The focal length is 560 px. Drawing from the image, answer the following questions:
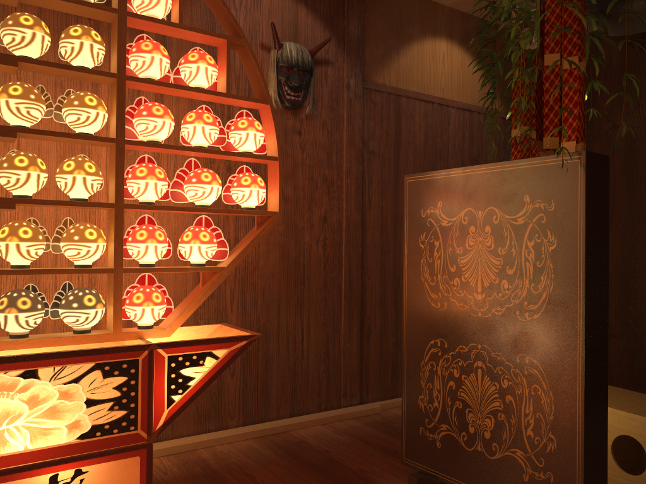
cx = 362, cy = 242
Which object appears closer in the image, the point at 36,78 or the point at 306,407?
the point at 36,78

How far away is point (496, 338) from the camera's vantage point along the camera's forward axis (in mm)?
1953

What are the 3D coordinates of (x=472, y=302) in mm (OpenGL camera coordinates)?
(402, -220, -2037)

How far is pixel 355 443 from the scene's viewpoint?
2.68m

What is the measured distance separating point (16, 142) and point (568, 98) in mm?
2120

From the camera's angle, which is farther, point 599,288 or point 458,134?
point 458,134

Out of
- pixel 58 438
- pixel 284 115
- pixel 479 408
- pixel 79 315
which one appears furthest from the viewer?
pixel 284 115

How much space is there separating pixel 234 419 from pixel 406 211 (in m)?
1.39

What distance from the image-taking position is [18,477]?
161 cm

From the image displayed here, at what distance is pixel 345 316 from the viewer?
10.4 ft

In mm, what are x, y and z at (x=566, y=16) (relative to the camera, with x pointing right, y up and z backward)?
(676, 747, -1847)

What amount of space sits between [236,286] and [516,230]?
149 cm

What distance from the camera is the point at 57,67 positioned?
70.4 inches

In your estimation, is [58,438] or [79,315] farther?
[79,315]

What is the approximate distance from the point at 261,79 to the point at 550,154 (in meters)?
1.14

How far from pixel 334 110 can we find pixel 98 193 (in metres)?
1.33

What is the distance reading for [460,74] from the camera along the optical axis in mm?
3715

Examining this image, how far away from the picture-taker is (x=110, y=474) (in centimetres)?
176

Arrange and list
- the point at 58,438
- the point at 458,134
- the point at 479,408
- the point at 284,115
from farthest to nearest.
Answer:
the point at 458,134, the point at 284,115, the point at 479,408, the point at 58,438

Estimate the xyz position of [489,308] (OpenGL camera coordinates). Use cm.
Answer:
(45, -24, -198)

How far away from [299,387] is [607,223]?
73.3 inches

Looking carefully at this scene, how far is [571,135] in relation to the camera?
1.83 m

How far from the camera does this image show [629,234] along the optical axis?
389 centimetres
